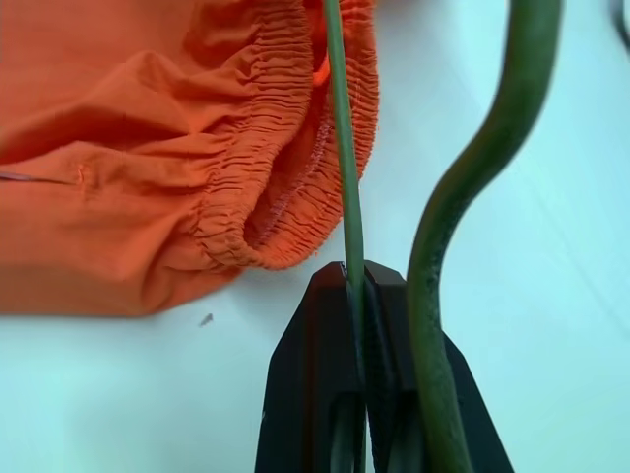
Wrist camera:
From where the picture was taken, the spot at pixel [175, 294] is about 5.2 in away.
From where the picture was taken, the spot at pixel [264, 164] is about 4.7 in away.
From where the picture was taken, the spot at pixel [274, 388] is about 2.4 in away.
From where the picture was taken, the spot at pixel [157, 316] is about 5.1 in away.
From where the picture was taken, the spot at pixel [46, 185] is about 4.3 in away.
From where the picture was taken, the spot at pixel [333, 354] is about 2.5 in away.
